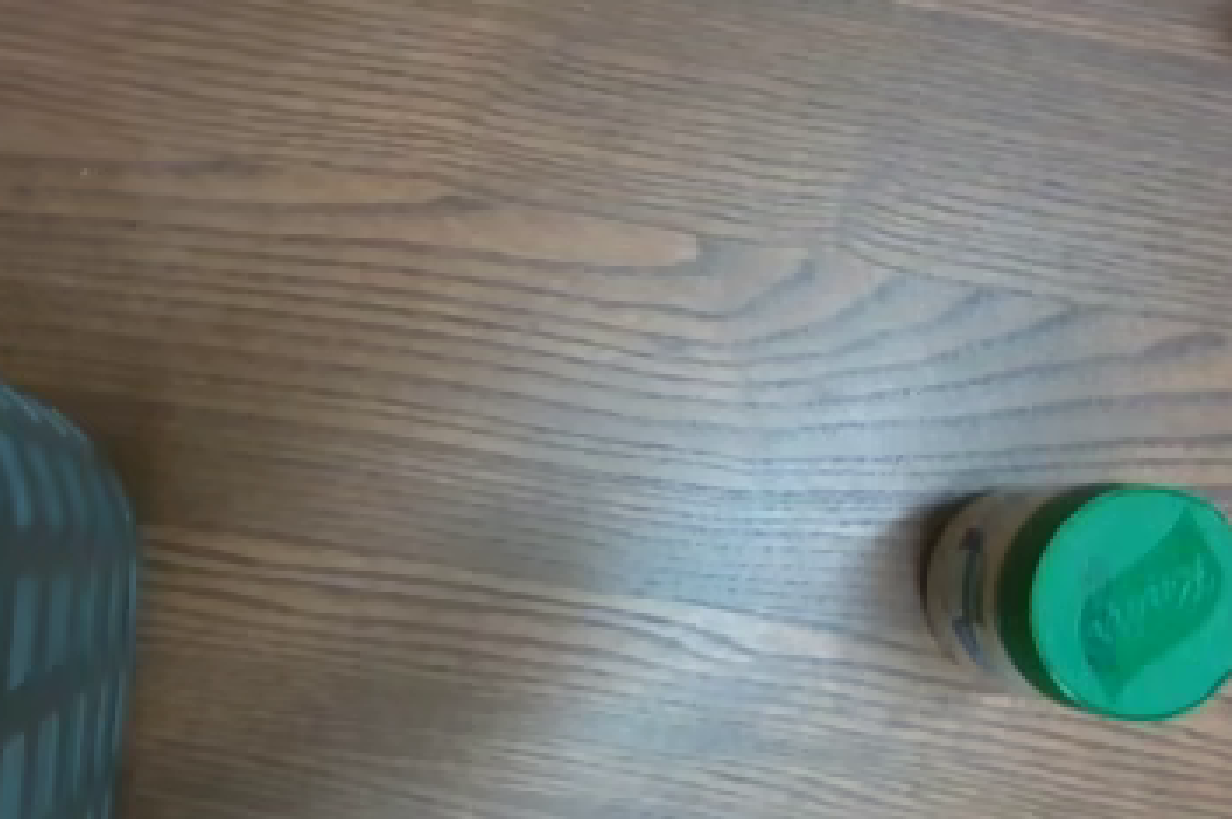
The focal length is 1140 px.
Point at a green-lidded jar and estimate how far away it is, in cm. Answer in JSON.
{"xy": [1093, 586], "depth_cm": 30.8}
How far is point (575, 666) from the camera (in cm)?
38.6
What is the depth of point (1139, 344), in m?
0.391
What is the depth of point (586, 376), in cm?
38.1
